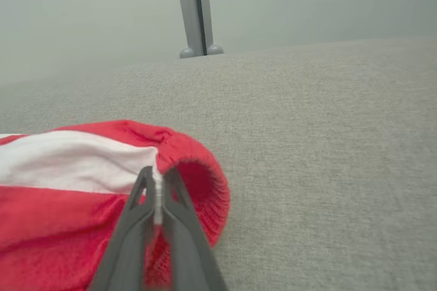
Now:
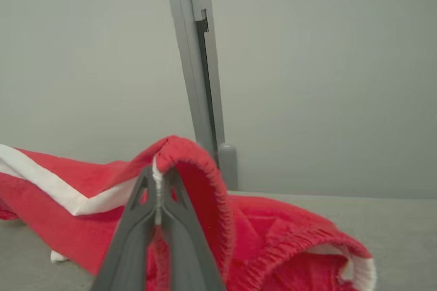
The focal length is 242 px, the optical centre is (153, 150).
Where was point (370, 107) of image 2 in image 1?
[333, 0]
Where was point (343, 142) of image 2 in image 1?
[312, 36]
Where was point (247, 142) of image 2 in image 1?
[233, 45]
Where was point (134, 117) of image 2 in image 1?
[131, 31]
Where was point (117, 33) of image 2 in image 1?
out of view
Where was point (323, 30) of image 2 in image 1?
out of view
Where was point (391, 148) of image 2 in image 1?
[349, 38]
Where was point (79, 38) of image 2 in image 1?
out of view
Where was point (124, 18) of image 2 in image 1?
out of view
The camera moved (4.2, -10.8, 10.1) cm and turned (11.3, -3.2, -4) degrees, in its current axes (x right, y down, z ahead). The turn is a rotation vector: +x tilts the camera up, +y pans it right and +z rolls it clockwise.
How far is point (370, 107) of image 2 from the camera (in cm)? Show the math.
Same point in image 1: (333, 0)
Lens distortion: too large to triangulate
Depth ≈ 39.3 cm
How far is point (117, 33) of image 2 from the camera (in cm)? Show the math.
Same point in image 1: out of view, so can't triangulate
Depth ≈ 47.8 cm
